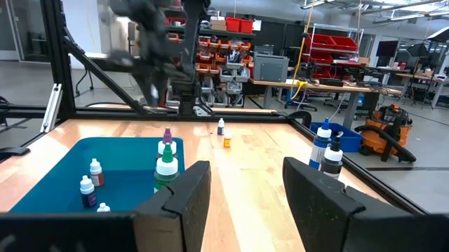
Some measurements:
Question: Is the black cap at [335, 143] right of the gripper or left of it? Tell me briefly.
Answer: Right for the black cap at [335, 143].

Question: Is the bottle at [88, 191] right of the gripper or left of it? Tell me briefly.
Answer: Left for the bottle at [88, 191].

Question: Is the green cap at [167, 155] right of the gripper or left of it? Tell me briefly.
Answer: Left for the green cap at [167, 155].

Question: Along the approach direction, how far must the gripper still advance to reach the black cap at [335, 143]? Tell me briefly.
Answer: 25.5 cm forward.

Question: Is the bottle at [88, 191] still farther away than 8.2 cm along the line the tool tip is pointing?
Answer: yep

